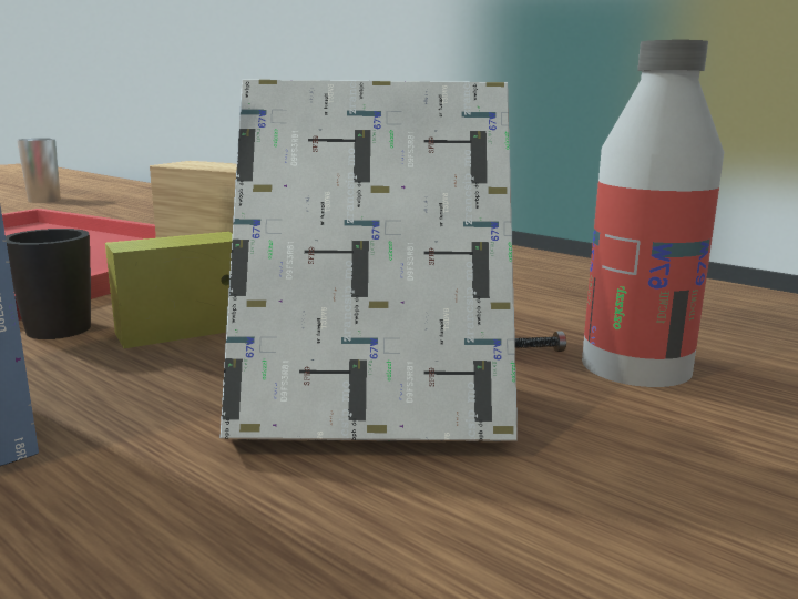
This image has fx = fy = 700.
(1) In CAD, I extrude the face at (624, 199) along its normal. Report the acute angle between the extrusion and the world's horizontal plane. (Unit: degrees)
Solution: About 0°
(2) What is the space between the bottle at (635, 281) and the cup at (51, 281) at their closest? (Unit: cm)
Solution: About 28.5 cm
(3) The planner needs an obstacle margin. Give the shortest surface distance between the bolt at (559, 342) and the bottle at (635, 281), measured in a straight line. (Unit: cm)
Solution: About 1.0 cm
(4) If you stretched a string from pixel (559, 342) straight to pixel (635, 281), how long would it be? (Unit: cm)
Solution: About 6.7 cm
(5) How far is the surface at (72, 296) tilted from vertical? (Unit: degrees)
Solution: About 6°
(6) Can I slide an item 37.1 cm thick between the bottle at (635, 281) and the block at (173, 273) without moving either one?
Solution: No
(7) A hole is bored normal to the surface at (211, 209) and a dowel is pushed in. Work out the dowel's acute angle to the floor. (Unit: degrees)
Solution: About 0°
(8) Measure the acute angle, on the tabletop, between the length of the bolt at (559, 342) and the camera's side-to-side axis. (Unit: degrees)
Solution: About 9°
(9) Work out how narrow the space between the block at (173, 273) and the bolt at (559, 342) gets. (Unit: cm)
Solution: About 15.4 cm
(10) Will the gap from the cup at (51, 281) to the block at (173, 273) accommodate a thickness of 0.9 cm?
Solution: Yes
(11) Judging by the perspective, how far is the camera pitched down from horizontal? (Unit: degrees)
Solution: About 17°
